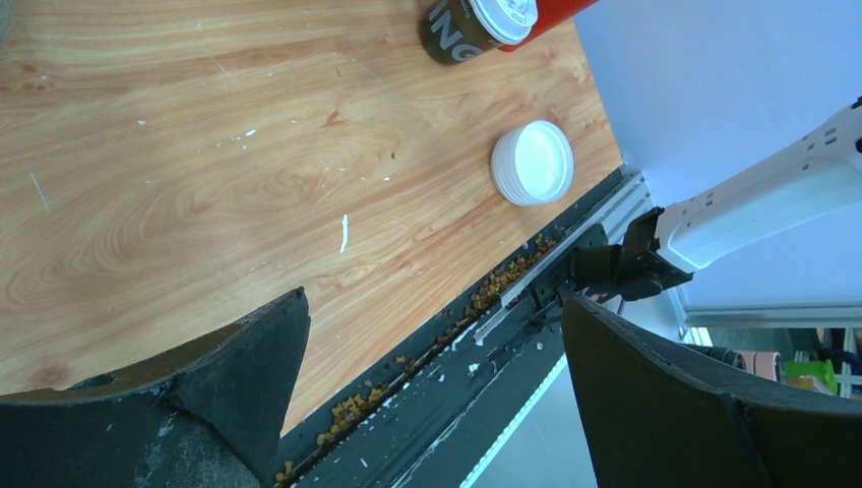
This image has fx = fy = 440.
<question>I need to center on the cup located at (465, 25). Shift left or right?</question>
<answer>Hmm, right.</answer>
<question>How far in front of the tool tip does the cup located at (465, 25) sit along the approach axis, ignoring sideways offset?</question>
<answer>Something like 34.2 cm.</answer>
